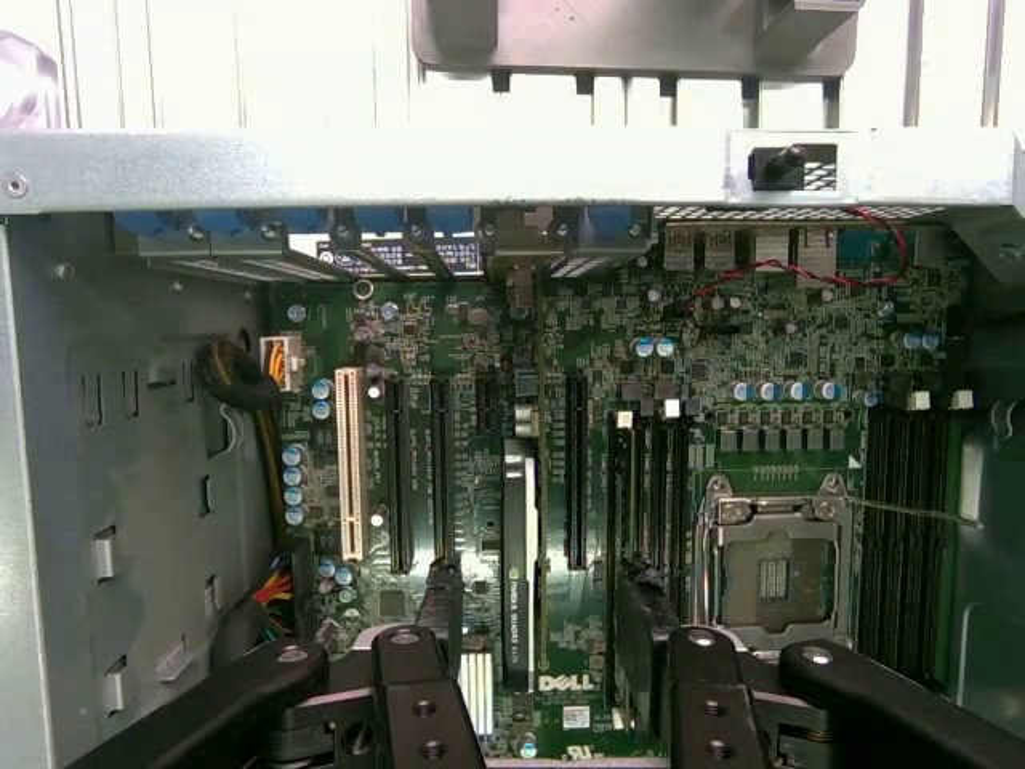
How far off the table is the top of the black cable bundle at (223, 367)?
6.9 centimetres
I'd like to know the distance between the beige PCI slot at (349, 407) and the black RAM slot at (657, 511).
14.9 centimetres
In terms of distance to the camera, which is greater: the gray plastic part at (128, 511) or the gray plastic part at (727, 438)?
the gray plastic part at (727, 438)
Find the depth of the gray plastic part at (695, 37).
29.1 centimetres
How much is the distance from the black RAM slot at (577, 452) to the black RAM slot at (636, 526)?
4.5 centimetres
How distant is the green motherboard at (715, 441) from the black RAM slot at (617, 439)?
4.9 centimetres
